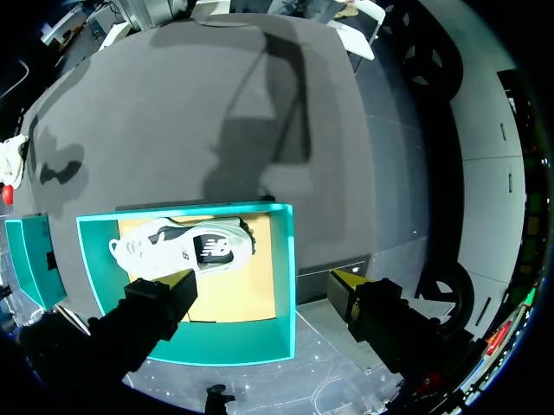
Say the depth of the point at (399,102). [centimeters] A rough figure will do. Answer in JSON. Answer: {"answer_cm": 132}
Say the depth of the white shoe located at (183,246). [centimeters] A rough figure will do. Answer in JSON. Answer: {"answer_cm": 26}
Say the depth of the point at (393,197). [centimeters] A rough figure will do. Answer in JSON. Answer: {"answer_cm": 133}
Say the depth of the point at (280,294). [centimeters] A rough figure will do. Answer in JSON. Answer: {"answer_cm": 32}
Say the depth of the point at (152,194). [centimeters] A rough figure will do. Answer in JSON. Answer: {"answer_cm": 34}
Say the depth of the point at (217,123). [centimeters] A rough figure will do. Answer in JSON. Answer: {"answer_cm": 35}
